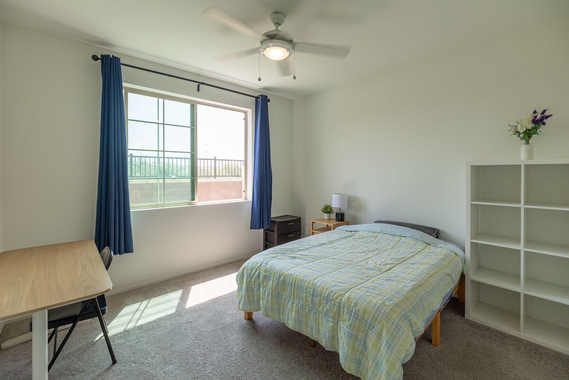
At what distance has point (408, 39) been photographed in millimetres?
2592

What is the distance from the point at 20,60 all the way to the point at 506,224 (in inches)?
195

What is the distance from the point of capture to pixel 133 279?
304cm

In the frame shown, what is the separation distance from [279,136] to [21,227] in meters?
3.49

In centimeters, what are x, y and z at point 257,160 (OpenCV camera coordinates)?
(-43, -47, 405)

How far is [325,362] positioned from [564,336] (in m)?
2.04

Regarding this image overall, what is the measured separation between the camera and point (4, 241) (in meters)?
2.33

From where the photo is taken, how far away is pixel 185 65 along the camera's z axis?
3.23 metres

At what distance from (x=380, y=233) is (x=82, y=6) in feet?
11.8

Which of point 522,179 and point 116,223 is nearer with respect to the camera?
point 522,179

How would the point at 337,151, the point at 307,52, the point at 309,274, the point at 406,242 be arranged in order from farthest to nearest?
1. the point at 337,151
2. the point at 406,242
3. the point at 307,52
4. the point at 309,274

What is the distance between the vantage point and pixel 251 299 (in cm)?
220

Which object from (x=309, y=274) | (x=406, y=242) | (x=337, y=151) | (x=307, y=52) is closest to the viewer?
(x=309, y=274)

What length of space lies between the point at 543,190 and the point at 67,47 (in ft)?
15.9

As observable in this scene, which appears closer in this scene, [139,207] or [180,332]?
[180,332]

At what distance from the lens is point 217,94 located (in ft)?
12.3

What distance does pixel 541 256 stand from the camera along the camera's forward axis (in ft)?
7.72

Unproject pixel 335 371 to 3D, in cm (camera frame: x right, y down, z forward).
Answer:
(36, 126, 176)

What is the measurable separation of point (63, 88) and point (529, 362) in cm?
471

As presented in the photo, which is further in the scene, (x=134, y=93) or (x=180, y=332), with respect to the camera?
(x=134, y=93)

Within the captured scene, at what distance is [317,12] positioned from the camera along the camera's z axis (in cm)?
215

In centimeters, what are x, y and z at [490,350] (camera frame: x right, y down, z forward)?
(162, 126, 199)

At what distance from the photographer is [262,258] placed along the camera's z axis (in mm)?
2285
